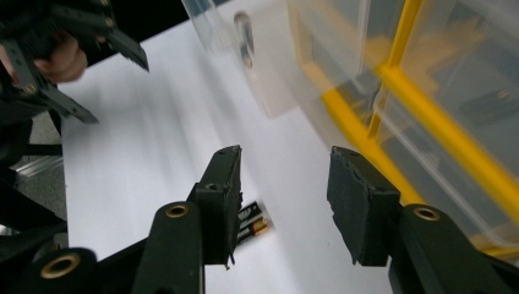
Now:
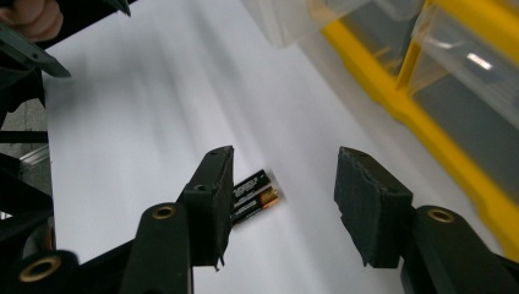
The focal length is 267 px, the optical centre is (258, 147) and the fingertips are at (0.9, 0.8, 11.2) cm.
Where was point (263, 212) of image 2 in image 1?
[255, 239]
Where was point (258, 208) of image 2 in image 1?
[251, 235]
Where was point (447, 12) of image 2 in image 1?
[396, 97]
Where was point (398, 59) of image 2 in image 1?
[368, 112]
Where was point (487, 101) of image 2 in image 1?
[422, 165]
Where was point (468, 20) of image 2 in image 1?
[408, 106]
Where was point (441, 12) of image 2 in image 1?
[392, 96]
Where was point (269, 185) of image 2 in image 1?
[261, 215]
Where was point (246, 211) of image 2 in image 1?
[241, 237]
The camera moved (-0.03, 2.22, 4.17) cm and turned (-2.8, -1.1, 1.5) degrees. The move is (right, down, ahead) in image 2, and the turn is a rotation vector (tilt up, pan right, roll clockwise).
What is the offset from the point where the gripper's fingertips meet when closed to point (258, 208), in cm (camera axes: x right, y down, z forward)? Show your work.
Same point in image 1: (251, 235)
Lens distortion: small
With the camera's turn undone = (251, 235) rotated by (2.8, 1.1, -1.5) degrees = (258, 221)
Shift in y = 221 - 208 = 13 px
Pixels from centre = 221 - 147 = 74 px
Depth = (focal length * move down - pixels from centre * move ahead) / shift = (267 * 2.22 - 74 * 4.17) / 13 = (592.74 - 308.58) / 13 = 284.16 / 13 = 21.9 cm
Right of the camera = (x - centre x) * depth / focal length = (258 - 258) * 21.9 / 267 = 0.0 cm
Down from the camera = (y - centre y) * depth / focal length = (208 - 147) * 21.9 / 267 = 5.0 cm
Offset = (right, down, depth) - fingertips = (0.0, 5.0, 21.9) - (0.9, 0.8, 11.2) = (-0.9, 4.2, 10.7) cm
Between the fingers? no
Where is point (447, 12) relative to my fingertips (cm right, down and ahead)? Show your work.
Same point in image 1: (396, 97)
Lens distortion: small
With the camera's turn undone = (396, 97) rotated by (2.8, 1.1, -1.5) degrees = (403, 79)
Shift in y = 79 - 12 = 67 px
Pixels from centre = 79 - 147 = -68 px
Depth = (focal length * move down - pixels from centre * move ahead) / shift = (267 * 2.22 - (-68) * 4.17) / 67 = (592.74 - (-283.56)) / 67 = 876.3 / 67 = 13.1 cm
Right of the camera = (x - centre x) * depth / focal length = (447 - 258) * 13.1 / 267 = 9.3 cm
Down from the camera = (y - centre y) * depth / focal length = (12 - 147) * 13.1 / 267 = -6.6 cm
Offset = (right, down, depth) - fingertips = (9.3, -6.6, 13.1) - (0.9, 0.8, 11.2) = (8.4, -7.4, 1.9) cm
Between the fingers? no
